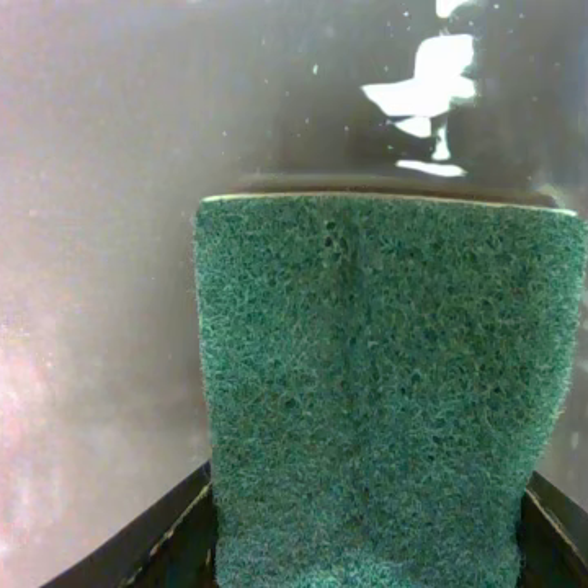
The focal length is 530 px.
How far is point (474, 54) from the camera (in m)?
0.095
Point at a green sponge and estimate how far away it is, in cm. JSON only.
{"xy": [389, 304], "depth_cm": 7.5}
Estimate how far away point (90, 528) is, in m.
0.115
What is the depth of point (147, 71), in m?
0.096
